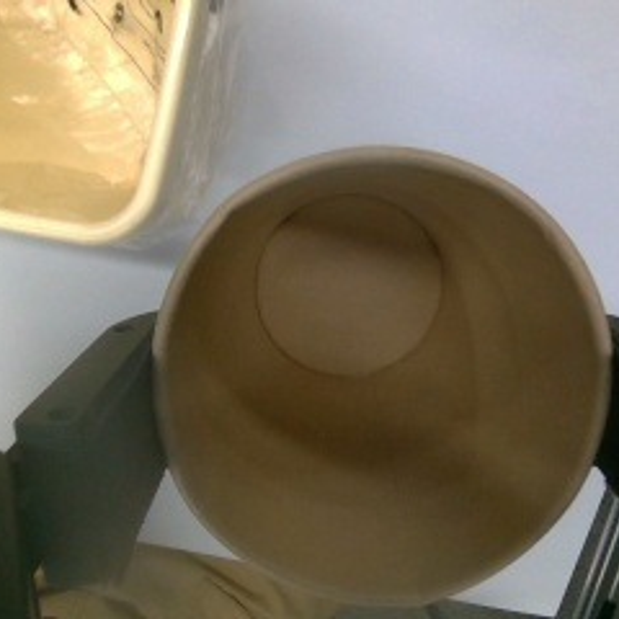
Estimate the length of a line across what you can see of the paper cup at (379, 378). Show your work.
Real span ≈ 6.9 cm
Edge pixels: (281, 575), (483, 171)
Span in the image = sqrt((483 - 281)^2 + (575 - 171)^2) = 452 px
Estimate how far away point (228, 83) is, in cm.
33.7
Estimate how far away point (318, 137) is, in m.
0.358
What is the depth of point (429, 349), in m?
0.172
